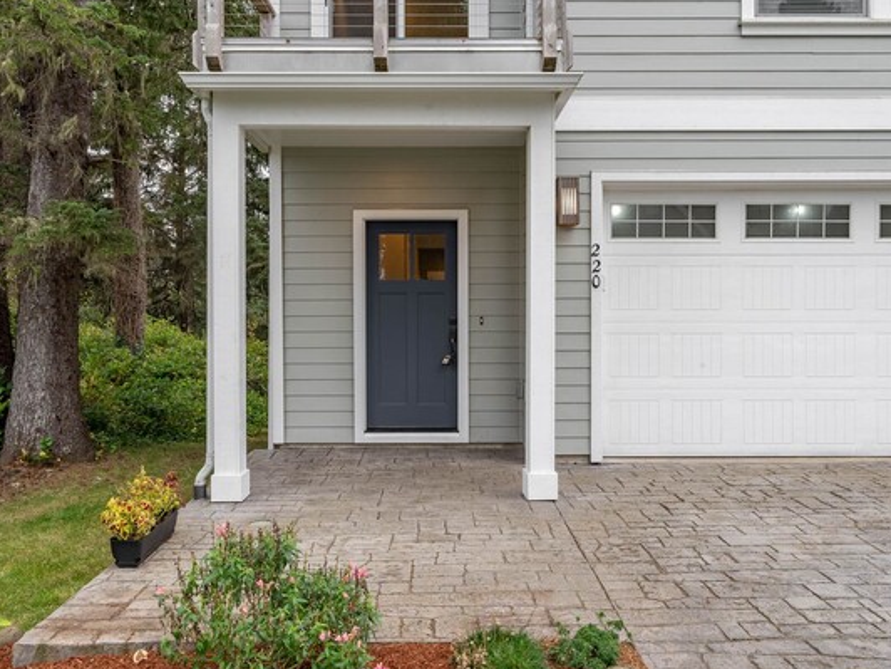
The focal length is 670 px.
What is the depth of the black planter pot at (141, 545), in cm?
337.7
